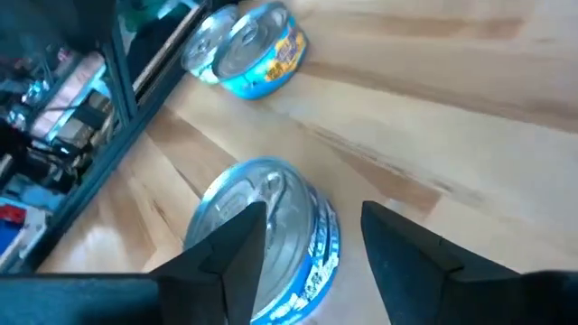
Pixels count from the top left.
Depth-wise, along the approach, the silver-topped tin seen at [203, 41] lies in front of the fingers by 25.5 cm.
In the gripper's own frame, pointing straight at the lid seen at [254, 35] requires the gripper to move up.
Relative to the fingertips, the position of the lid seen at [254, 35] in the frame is higher.
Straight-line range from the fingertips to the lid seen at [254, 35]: 19.8 cm.
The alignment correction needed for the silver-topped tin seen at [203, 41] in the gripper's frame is 10.8 cm left and 7.4 cm up.
